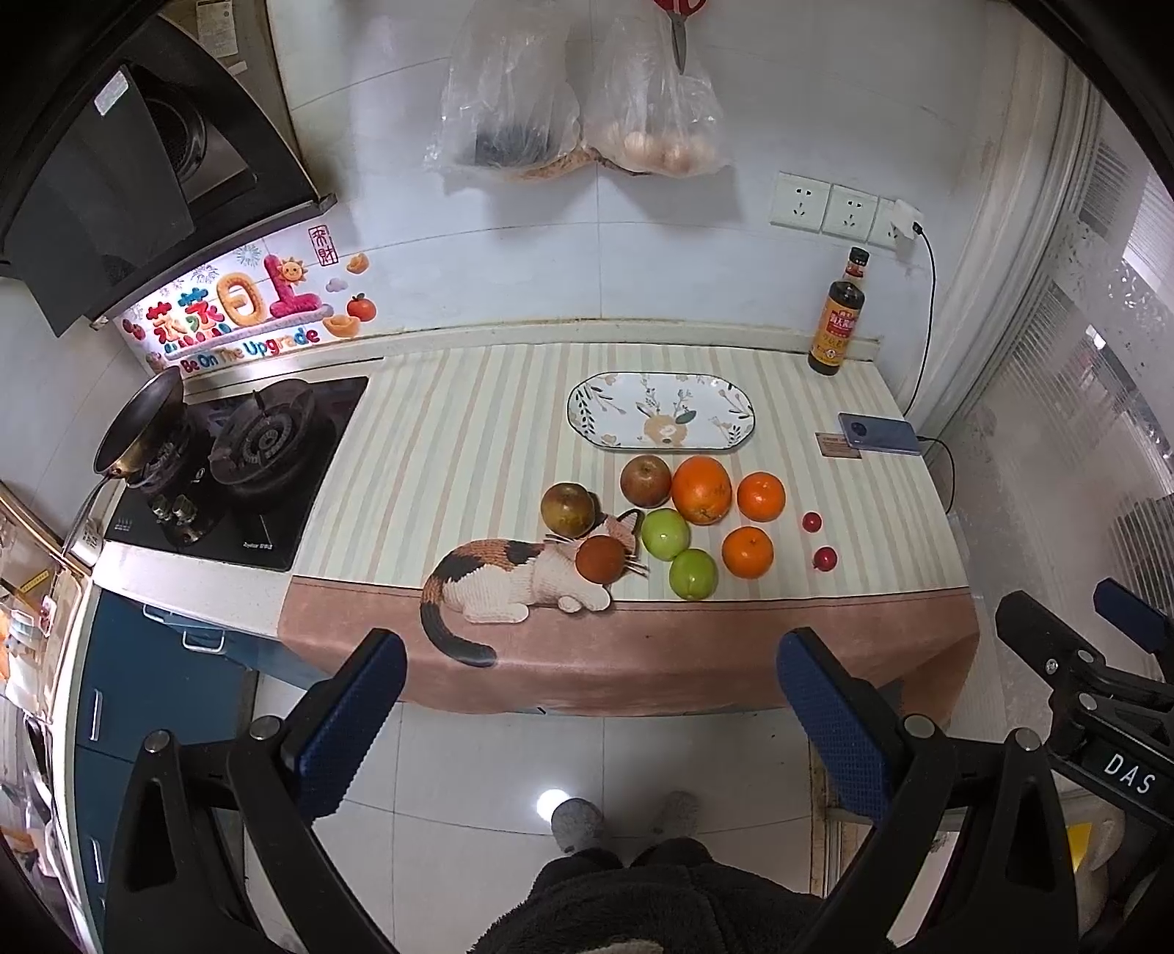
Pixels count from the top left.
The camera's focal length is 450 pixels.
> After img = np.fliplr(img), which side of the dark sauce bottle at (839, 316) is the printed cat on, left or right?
Right
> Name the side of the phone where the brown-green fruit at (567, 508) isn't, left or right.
Right
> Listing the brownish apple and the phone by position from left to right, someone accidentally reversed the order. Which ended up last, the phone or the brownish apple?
The brownish apple
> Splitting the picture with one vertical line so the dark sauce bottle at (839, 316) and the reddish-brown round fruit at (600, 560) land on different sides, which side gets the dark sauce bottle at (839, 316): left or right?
Right
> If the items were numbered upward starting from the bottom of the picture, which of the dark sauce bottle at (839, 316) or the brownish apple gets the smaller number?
The brownish apple
